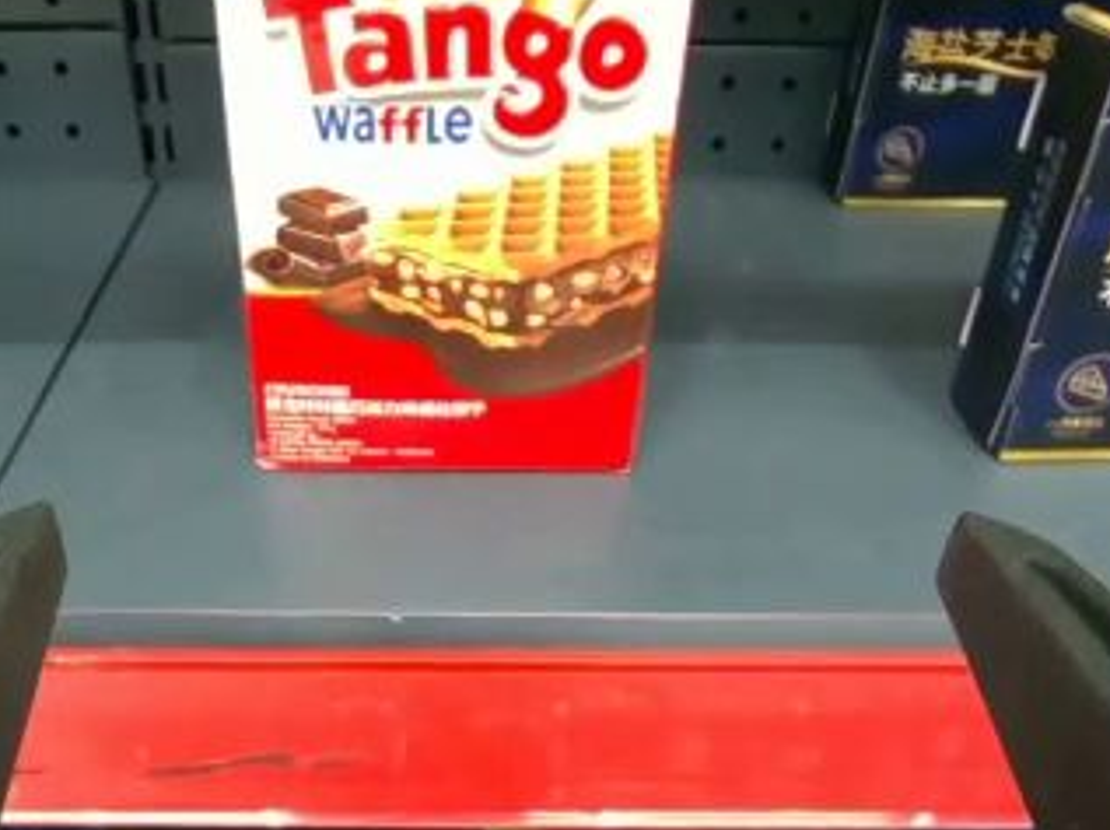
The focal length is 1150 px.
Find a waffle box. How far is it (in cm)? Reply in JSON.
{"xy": [449, 197], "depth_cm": 25.1}
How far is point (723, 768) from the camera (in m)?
0.247
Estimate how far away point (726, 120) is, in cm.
46.9
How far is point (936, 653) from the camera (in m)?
0.243
